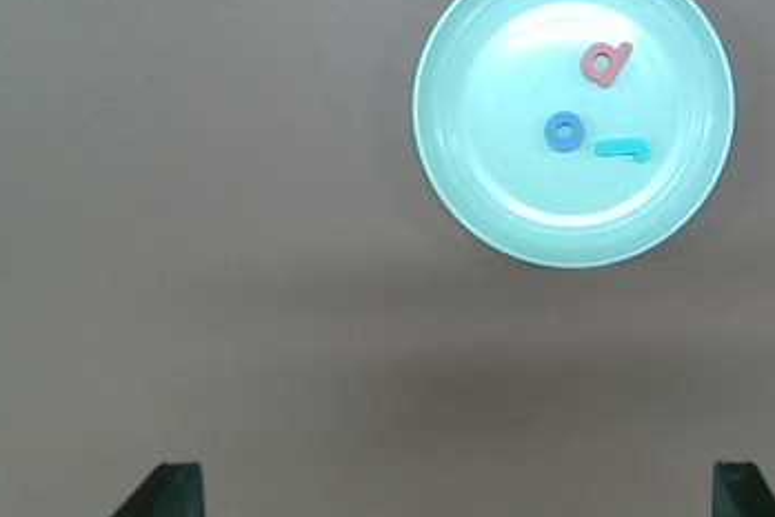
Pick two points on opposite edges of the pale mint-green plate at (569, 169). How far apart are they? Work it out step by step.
Physical size ~ 19.7 cm
Edge pixels: (414, 108), (733, 108)
Apparent size = 733 - 414 = 319 px
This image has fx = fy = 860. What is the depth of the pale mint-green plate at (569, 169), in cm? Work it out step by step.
Depth = focal length * physical size / apparent size = 860 * 19.7 / 319 = 53.1 cm
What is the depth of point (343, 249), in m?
0.567
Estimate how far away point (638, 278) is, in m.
0.565
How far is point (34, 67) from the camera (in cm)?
56.0
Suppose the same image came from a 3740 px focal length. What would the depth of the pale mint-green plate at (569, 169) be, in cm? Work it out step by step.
Depth = focal length * physical size / apparent size = 3740 * 19.7 / 319 = 231.0 cm
